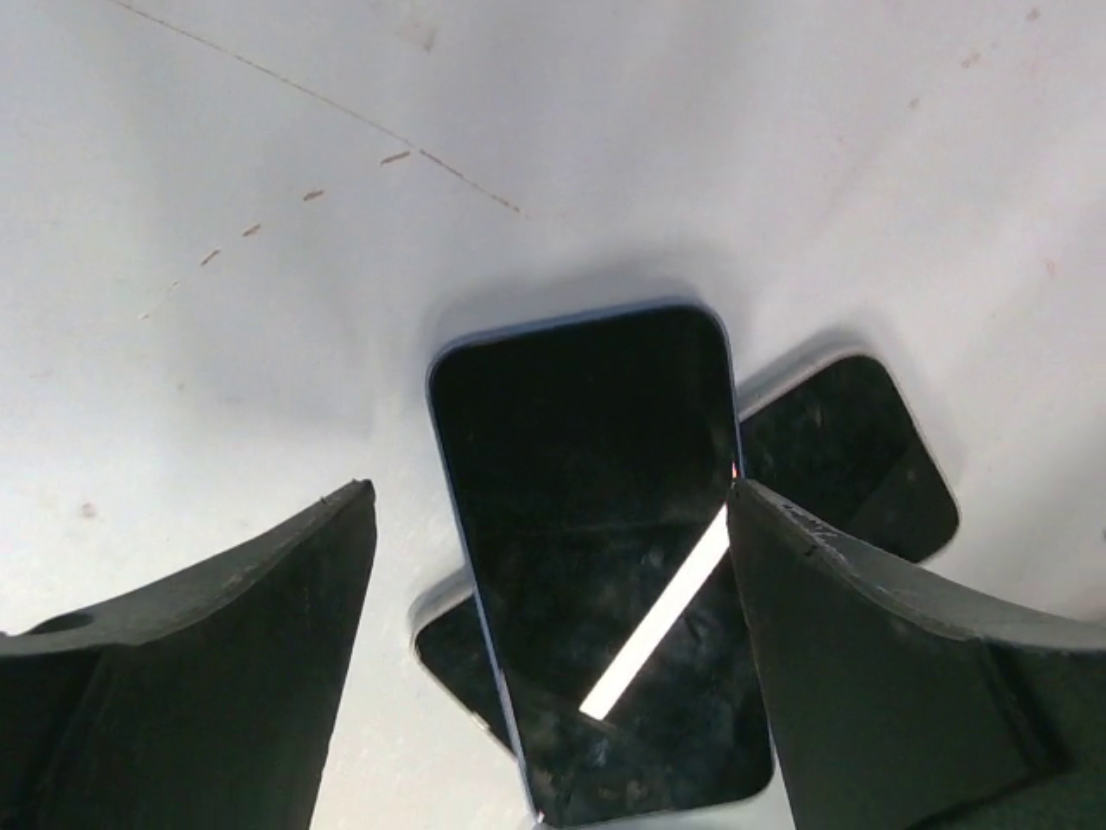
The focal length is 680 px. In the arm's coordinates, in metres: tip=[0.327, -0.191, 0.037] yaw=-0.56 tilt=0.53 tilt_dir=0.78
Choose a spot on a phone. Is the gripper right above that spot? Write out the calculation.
Phone: at (590, 445)
Spot straight below the gripper: (543, 472)
Offset right in the image ~ 0.011 m
Offset up in the image ~ 0.007 m
Image right, in the arm's axes = (cos(yaw), sin(yaw)) = (cos(-0.56), sin(-0.56)) = (0.847, -0.531)
Image up, in the arm's axes = (-sin(yaw), cos(yaw)) = (0.531, 0.847)
Move = offset right * image right + offset up * image up = 0.011 * (0.847, -0.531) + 0.007 * (0.531, 0.847) = (0.013, 0.000) m
Goal = tip + move = (0.327, -0.191) + (0.013, 0.000) = (0.340, -0.191) m
Length of the move = sqrt(0.013**2 + 0.000**2) = 0.013 m
Lined up (within 0.02 m)? 0.013 < 0.02, so yes
